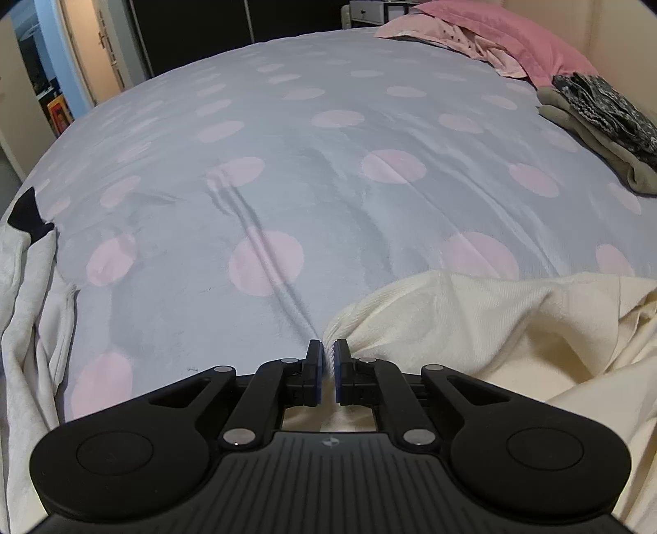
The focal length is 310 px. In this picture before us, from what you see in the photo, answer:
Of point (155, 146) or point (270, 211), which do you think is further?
point (155, 146)

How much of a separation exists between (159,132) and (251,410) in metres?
0.57

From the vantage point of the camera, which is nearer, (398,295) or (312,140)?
(398,295)

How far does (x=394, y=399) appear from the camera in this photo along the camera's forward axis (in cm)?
7.7

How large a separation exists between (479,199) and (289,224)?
0.19m

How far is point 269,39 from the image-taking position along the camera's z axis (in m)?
1.60

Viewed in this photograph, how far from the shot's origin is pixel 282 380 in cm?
9.5

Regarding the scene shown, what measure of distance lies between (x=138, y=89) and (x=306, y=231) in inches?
43.06

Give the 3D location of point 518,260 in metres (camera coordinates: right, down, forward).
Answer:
(0.155, -0.012, 0.224)

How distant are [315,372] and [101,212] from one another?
1.274ft

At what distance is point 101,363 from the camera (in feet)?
0.61

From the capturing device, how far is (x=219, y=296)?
0.22 m

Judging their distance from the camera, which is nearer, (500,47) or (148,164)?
(148,164)

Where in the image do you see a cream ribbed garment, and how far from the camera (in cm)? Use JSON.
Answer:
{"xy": [472, 328], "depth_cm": 15.1}

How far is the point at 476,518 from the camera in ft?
0.12

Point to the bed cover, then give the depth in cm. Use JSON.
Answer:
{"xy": [328, 164], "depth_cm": 32.0}

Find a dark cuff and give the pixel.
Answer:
(28, 215)

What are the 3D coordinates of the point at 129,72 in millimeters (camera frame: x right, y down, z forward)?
(-1334, -1312, 1315)

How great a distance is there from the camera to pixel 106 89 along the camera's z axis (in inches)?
80.01

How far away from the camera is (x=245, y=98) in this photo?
495 mm
